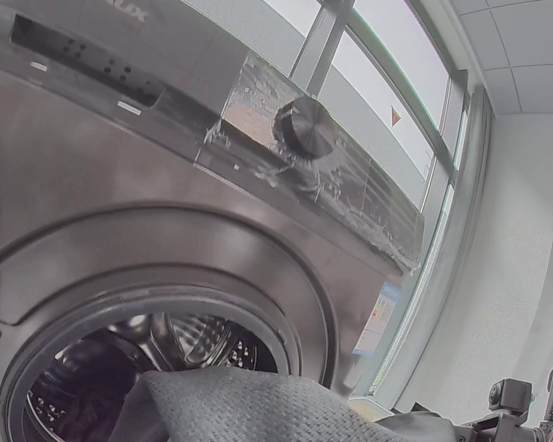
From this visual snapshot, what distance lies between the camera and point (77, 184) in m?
0.157

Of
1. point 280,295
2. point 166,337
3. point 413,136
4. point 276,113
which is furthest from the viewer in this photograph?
point 413,136

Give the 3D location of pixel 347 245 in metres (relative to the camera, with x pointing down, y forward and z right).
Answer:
(0.027, 0.316, 0.081)

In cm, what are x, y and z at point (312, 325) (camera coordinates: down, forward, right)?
(12.2, 31.7, 4.6)

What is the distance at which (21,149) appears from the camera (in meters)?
0.131

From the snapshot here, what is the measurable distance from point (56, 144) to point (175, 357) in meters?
0.512

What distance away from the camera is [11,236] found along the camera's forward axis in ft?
0.437

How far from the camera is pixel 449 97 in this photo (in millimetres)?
2144

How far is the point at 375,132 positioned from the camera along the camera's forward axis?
1.572 m

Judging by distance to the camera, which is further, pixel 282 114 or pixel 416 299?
pixel 416 299

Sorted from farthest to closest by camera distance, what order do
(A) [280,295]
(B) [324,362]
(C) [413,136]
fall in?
(C) [413,136] > (B) [324,362] > (A) [280,295]

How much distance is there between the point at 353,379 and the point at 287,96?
39.5cm

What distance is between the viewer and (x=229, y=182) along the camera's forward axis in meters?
0.222

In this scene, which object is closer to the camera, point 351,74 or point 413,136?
point 351,74

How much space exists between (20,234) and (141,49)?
0.155m

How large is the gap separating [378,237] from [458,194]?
2197 millimetres

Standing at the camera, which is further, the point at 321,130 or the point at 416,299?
the point at 416,299

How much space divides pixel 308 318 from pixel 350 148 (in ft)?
0.643

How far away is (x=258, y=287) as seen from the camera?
10.54 inches

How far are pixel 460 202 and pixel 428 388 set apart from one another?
1442mm

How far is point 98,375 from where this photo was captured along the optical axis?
41.8cm

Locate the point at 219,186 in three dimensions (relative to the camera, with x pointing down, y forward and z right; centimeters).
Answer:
(-2.8, 21.8, -4.5)

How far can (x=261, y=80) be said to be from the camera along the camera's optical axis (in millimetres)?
228
